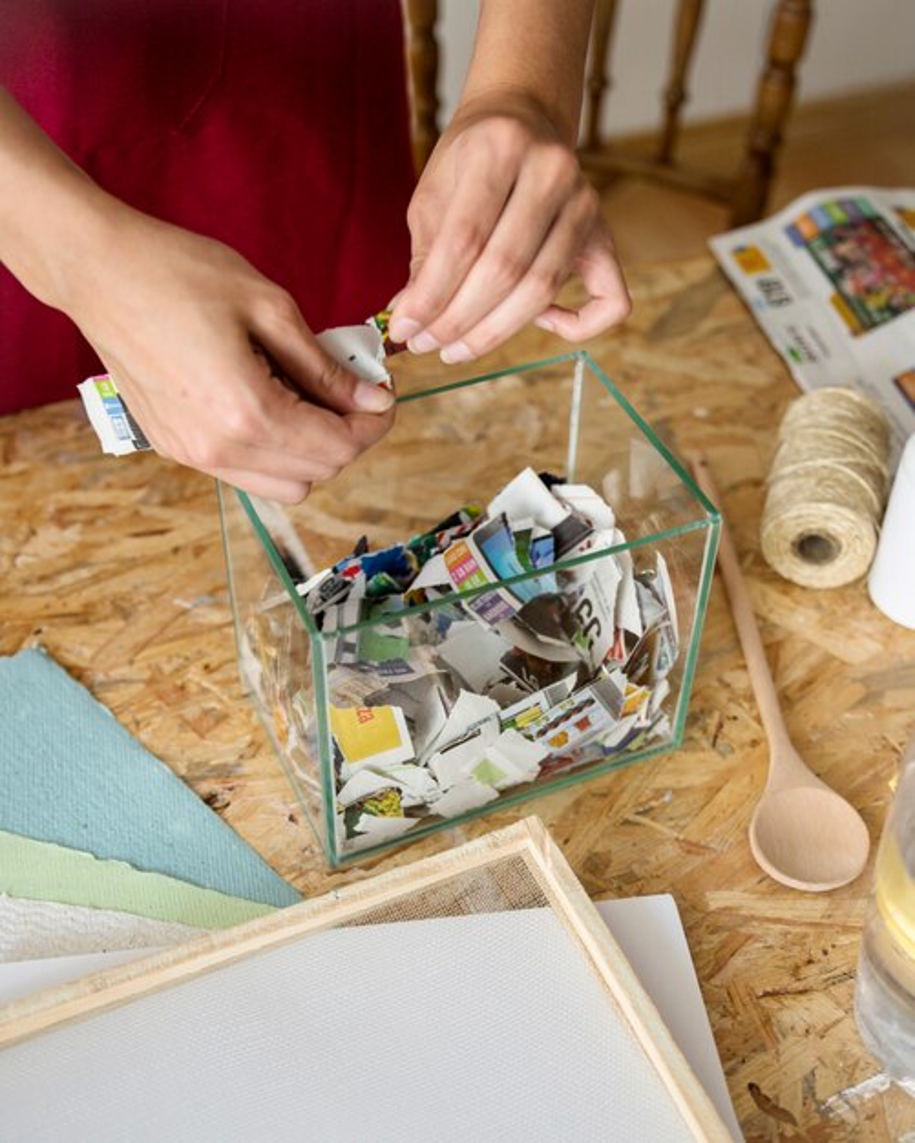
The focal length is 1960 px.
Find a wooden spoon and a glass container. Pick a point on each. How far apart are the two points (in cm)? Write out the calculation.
Wooden spoon: at (789, 793), depth ≈ 101.0 cm
Glass container: at (424, 627), depth ≈ 95.1 cm
Difference in the image plane ≈ 20.7 cm
Depth difference = 101.0 - 95.1 = 5.9 cm
Straight-line distance = √(difference in the image plane² + depth difference²) = √(20.7² + 5.9²) = 21.5 cm
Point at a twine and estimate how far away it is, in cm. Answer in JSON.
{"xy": [826, 488], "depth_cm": 113.4}
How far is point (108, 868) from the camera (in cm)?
97.0
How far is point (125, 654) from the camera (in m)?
1.08
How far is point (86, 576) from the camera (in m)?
1.13
